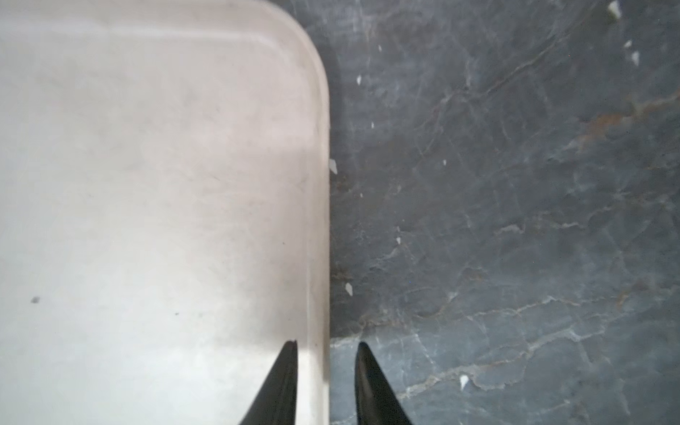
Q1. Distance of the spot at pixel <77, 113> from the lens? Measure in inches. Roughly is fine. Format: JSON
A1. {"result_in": 4}

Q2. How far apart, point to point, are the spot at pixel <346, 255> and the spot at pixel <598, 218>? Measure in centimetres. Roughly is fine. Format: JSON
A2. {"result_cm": 13}

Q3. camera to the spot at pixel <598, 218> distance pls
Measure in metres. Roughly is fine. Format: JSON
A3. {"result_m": 0.13}

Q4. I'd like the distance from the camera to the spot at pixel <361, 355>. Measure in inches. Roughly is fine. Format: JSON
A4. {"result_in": 3}

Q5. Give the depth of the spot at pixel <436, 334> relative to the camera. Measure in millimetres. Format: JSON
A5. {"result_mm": 130}

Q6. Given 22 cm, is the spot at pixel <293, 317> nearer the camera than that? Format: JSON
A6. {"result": true}

